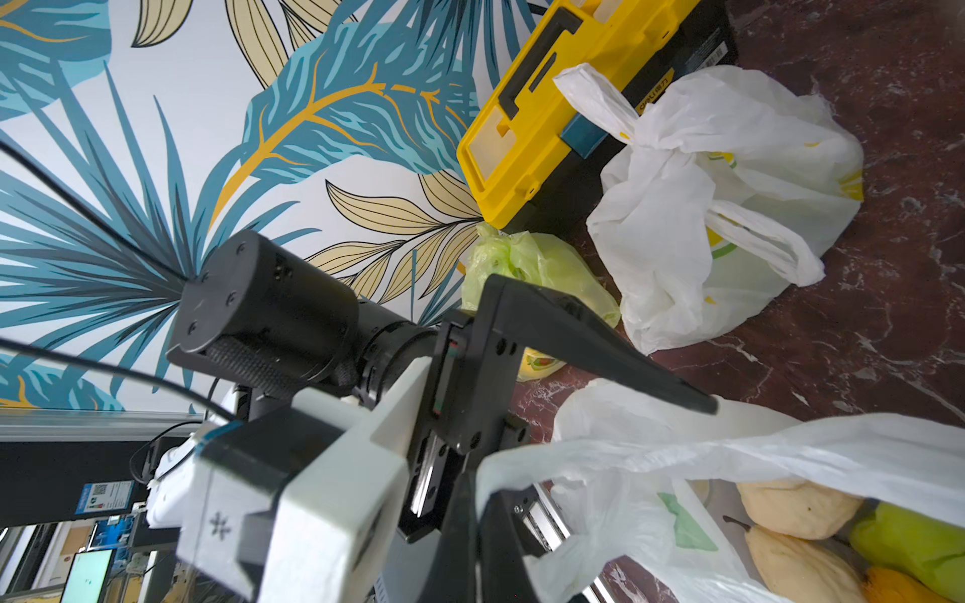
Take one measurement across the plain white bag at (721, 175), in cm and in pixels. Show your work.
True span ≈ 22.5 cm
Endpoints: (698, 71), (753, 315)
Span in pixels = √((753 − 698)² + (315 − 71)²) = 250 px
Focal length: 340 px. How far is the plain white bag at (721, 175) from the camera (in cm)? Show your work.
Distance = focal length × true span / span in pixels = 340 × 22.5 / 250 = 30.6 cm
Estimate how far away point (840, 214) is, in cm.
29.8
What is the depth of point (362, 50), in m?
0.489
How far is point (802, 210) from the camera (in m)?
0.297
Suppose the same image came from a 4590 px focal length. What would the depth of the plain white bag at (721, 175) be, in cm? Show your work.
Distance = focal length × true span / span in pixels = 4590 × 22.5 / 250 = 413.1 cm
